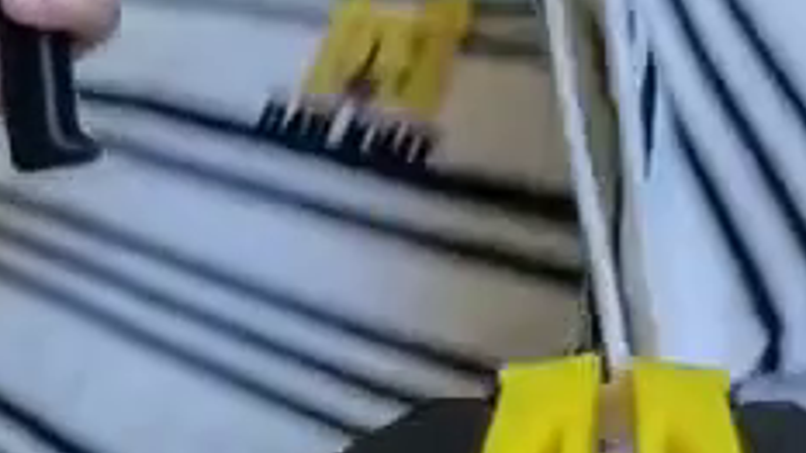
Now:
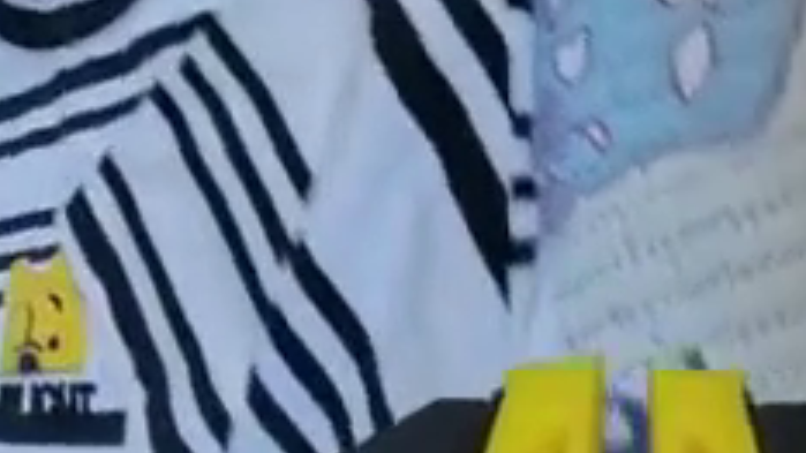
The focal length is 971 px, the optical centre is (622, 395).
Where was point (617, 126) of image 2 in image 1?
out of view
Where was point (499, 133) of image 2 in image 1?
out of view
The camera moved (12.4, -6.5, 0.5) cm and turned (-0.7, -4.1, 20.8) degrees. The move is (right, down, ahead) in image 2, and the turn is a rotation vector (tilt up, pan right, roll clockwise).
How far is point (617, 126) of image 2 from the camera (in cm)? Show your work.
In image 1: out of view, so can't triangulate
Depth ≈ 24.5 cm
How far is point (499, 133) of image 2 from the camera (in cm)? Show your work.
In image 1: out of view, so can't triangulate
Depth ≈ 25.8 cm
